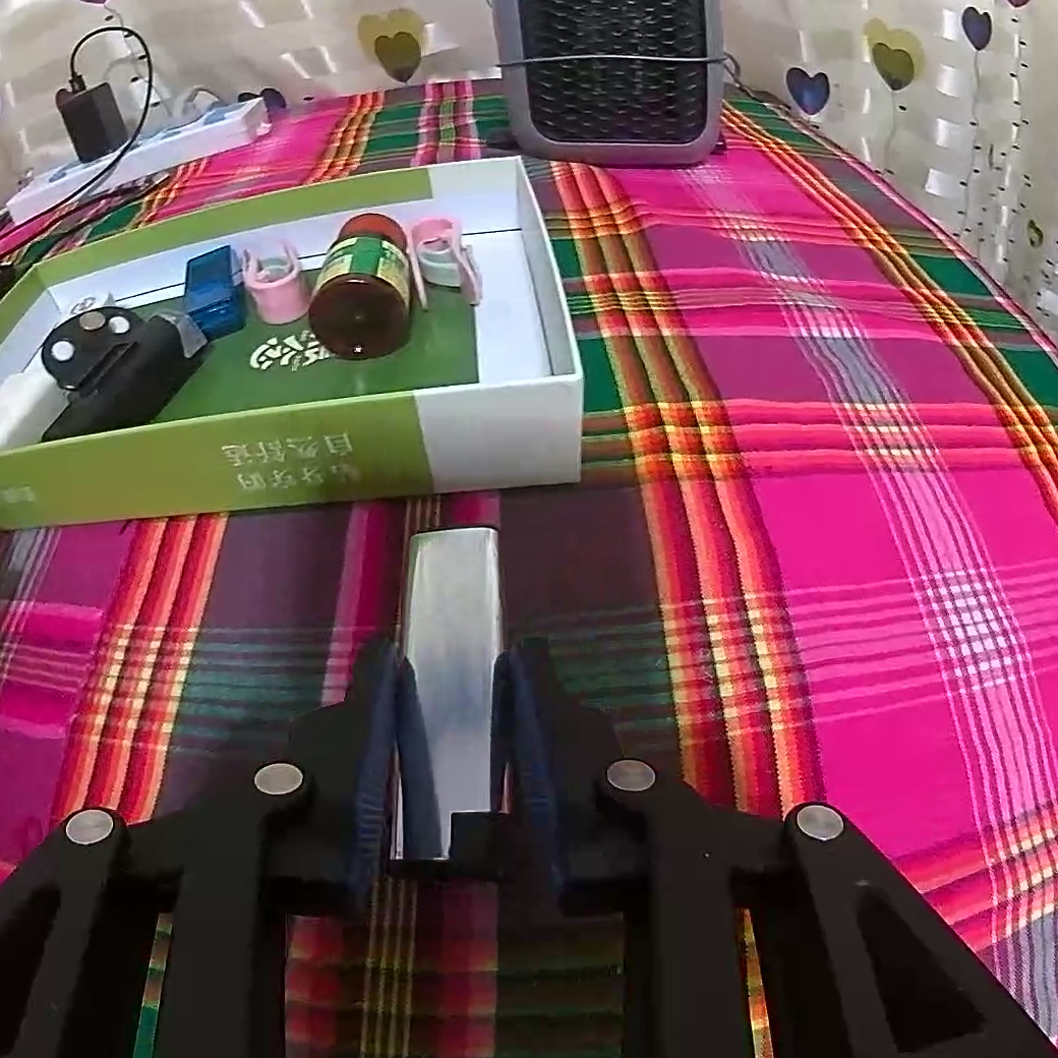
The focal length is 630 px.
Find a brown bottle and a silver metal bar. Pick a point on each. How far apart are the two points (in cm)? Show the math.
Brown bottle: at (361, 288), depth ≈ 18.3 cm
Silver metal bar: at (452, 591), depth ≈ 13.2 cm
Gap across the image ≈ 8.8 cm
Depth gap = 18.3 - 13.2 = 5.1 cm
Straight-line distance = sqrt(gap across the image^2 + depth gap^2) = sqrt(8.8^2 + 5.1^2) = 10.2 cm
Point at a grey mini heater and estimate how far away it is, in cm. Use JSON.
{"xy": [604, 17], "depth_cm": 23.1}
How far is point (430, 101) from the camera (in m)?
0.435
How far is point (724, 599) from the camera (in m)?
0.133
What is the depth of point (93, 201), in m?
0.387
